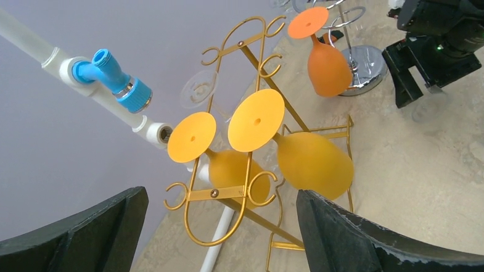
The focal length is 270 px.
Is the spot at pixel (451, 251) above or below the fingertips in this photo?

below

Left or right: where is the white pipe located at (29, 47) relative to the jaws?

left

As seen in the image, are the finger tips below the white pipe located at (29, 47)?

yes

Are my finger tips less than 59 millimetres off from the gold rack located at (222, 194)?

no

